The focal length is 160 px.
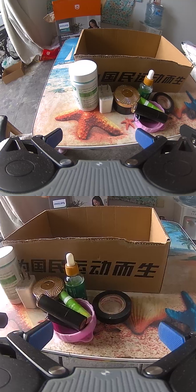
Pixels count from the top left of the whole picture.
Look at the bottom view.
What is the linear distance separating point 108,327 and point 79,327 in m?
0.060

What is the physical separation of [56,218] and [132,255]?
0.310m

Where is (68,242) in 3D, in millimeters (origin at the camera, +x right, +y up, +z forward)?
(-49, 85, 260)

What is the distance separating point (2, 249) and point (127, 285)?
248 mm

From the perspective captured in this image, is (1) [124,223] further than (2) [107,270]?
Yes

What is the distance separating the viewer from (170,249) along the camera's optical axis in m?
0.437

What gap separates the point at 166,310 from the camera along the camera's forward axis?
0.912 feet

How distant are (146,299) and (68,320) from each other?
15.4 cm

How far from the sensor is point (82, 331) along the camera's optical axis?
231mm

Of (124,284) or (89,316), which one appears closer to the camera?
(89,316)

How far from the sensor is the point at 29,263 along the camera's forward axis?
30.8cm

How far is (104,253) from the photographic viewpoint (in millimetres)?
265

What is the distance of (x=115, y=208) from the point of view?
407mm

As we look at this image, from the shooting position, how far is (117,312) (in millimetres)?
270

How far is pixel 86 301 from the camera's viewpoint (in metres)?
0.269

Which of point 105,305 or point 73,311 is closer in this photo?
point 73,311

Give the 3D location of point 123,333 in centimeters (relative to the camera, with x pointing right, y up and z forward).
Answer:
(4.1, -6.2, 25.4)
